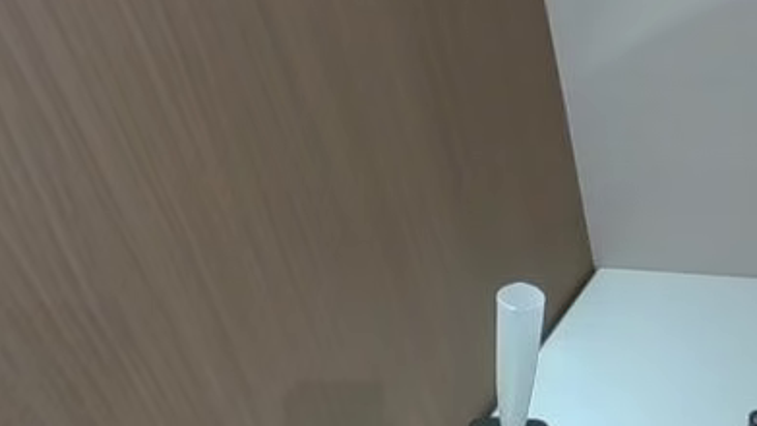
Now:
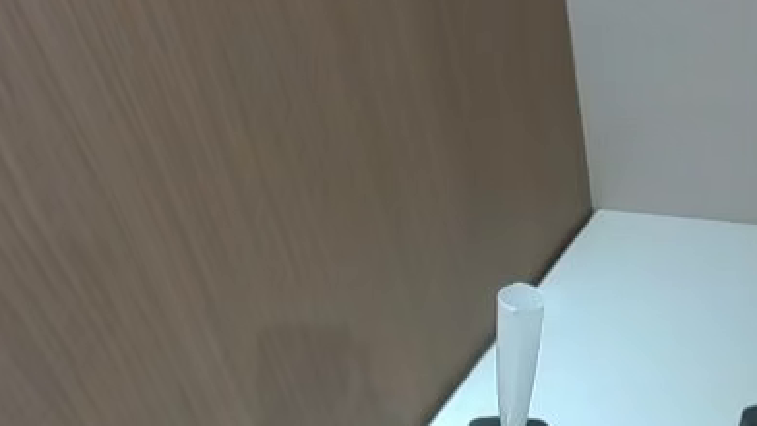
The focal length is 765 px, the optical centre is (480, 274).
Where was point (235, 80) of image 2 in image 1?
[259, 169]
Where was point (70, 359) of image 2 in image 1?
[118, 420]
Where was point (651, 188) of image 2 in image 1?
[648, 245]
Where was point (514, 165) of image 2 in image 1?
[516, 228]
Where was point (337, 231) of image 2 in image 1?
[352, 297]
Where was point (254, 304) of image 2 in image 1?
[277, 367]
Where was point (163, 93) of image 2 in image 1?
[198, 186]
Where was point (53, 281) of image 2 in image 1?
[104, 353]
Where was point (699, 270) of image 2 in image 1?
[695, 321]
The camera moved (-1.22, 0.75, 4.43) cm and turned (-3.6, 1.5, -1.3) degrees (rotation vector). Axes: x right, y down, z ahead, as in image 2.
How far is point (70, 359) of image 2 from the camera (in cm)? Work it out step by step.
Match in image 1: (118, 420)
Lens distortion: small
Corrected for the turn = (118, 420) rotated by (3.6, -1.5, 1.3) degrees = (94, 364)
Parallax in x = 94 − 70 = 24 px
Pixels from centre = 94 − 480 = -386 px
Depth = (focal length × move right − pixels from centre × move ahead) ÷ parallax = (765 × (-1.22) − (-386) × 4.43) ÷ 24 = (-933.3 − (-1709.98)) ÷ 24 = 776.68 ÷ 24 = 32.4 cm
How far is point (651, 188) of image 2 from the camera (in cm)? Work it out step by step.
Match in image 1: (648, 245)
Lens distortion: small
Corrected for the turn = (648, 245) rotated by (3.6, -1.5, 1.3) degrees = (629, 201)
Parallax in x = 629 − 651 = -22 px
Pixels from centre = 629 − 480 = 149 px
Depth = (focal length × move right − pixels from centre × move ahead) ÷ parallax = (765 × (-1.22) − 149 × 4.43) ÷ (-22) = (-933.3 − 660.07) ÷ (-22) = -1593.37 ÷ (-22) = 72.4 cm
